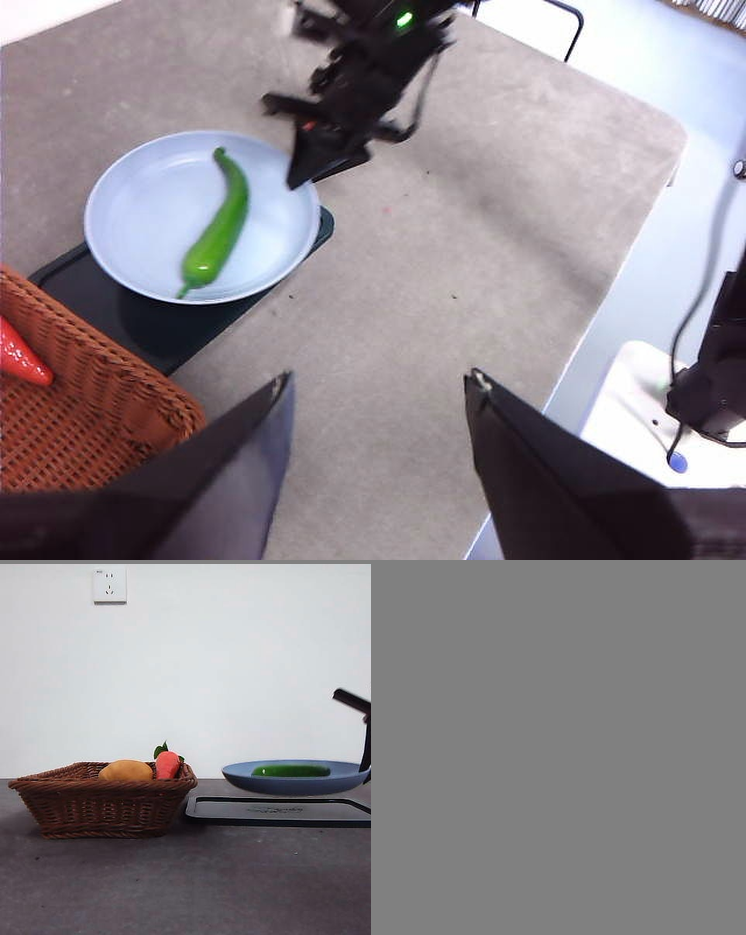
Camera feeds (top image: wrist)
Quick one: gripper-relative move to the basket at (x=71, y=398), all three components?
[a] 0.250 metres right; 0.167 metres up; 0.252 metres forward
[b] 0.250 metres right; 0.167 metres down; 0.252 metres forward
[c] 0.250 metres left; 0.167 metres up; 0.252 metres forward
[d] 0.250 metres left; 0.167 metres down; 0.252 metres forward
[d] 0.250 metres left; 0.167 metres down; 0.252 metres forward

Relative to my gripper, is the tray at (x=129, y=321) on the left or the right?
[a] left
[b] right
[a] left

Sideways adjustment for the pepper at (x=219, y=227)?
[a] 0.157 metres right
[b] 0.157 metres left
[b] 0.157 metres left

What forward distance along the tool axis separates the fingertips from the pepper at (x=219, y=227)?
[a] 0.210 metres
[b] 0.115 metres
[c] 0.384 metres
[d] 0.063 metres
[c] 0.384 metres

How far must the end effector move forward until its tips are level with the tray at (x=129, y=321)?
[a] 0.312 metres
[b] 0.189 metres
[a] 0.312 metres

